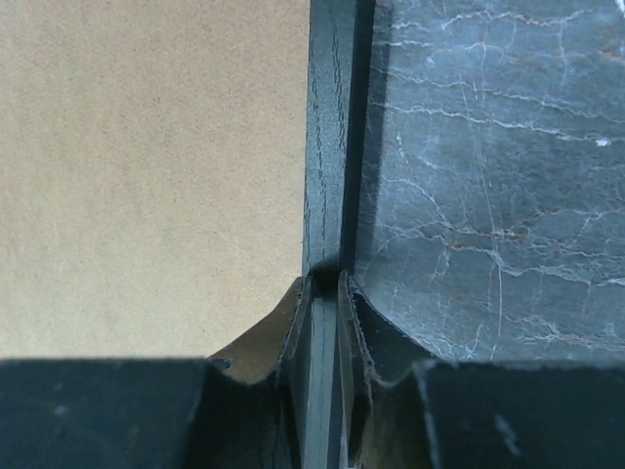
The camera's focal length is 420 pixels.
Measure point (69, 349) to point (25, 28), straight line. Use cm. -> about 17.5 cm
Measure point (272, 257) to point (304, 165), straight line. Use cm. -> about 4.3 cm
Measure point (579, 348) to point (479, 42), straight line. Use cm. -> about 10.1 cm
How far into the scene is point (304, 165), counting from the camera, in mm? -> about 153 mm
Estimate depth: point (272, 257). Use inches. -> about 6.9 in
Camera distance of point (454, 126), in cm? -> about 12.8 cm
